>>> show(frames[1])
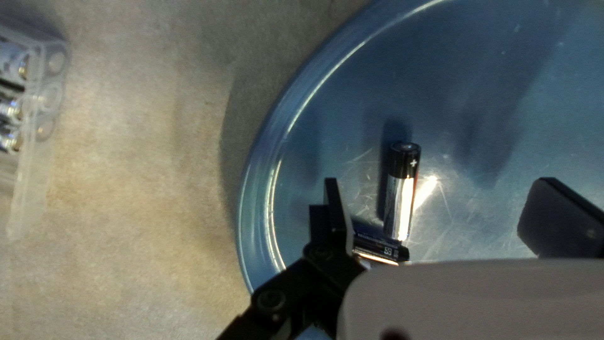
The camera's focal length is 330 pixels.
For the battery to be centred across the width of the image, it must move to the left.
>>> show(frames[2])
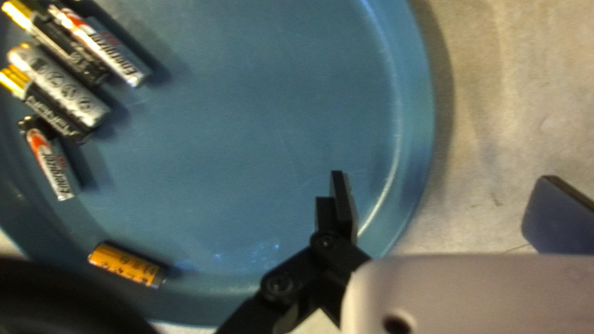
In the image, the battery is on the left.
